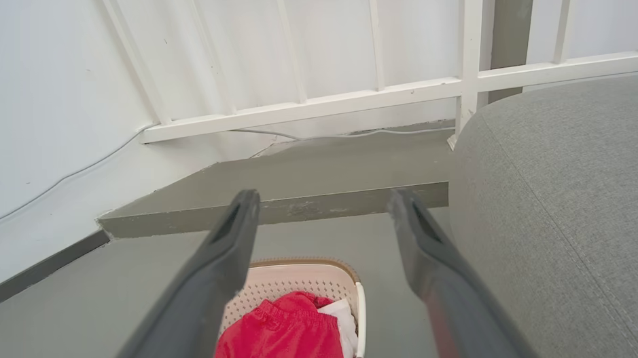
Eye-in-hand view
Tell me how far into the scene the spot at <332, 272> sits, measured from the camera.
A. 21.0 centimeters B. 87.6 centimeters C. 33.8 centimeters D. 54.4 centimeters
D
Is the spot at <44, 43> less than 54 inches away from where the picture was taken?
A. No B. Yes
B
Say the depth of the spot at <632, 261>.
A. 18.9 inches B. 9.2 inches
B
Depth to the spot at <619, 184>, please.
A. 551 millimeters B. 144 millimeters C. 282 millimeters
C
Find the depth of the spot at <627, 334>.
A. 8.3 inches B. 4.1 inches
A
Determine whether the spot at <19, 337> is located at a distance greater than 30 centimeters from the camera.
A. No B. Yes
B
